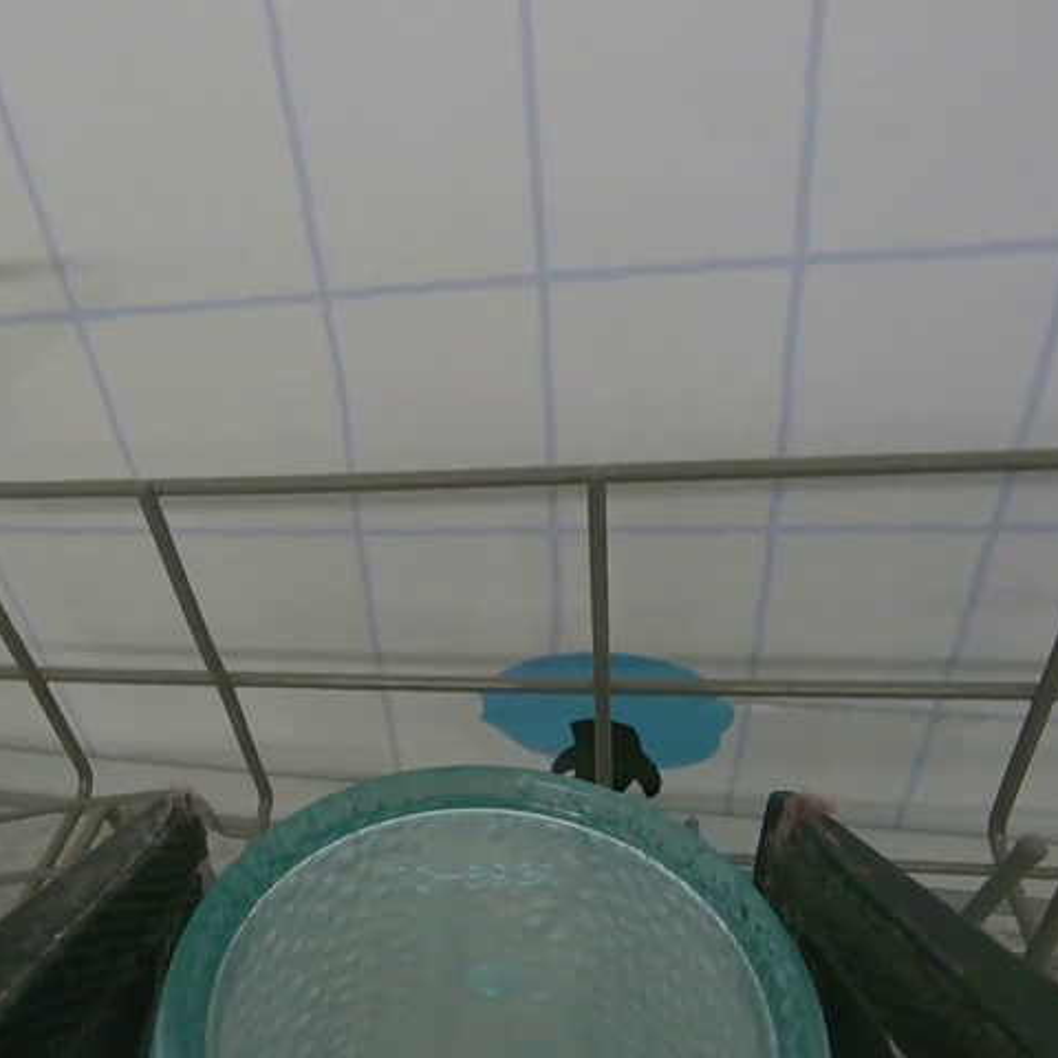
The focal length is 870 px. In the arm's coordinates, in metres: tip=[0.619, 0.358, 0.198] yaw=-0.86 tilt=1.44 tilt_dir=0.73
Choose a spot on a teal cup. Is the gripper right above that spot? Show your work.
Teal cup: pixel (486, 915)
Where the gripper would land: (478, 845)
Gap right in the picture ≈ 0.001 m
Gap up in the picture ≈ -0.010 m
Picture right, in the arm's axes = (cos(yaw), sin(yaw)) = (cos(-0.86), sin(-0.86)) = (0.652, -0.758)
Picture up, in the arm's axes = (-sin(yaw), cos(yaw)) = (0.758, 0.652)
Move = gap right × picture right + gap up × picture up = 0.001 × (0.652, -0.758) + (-0.010) × (0.758, 0.652) = (-0.007, -0.007) m
Goal = tip + move = (0.619, 0.358) + (-0.007, -0.007) = (0.612, 0.351) m
Distance to move = √((-0.007)² + (-0.007)²) = 0.010 m
Lined up (within 0.02 m)? 0.010 < 0.02, so yes
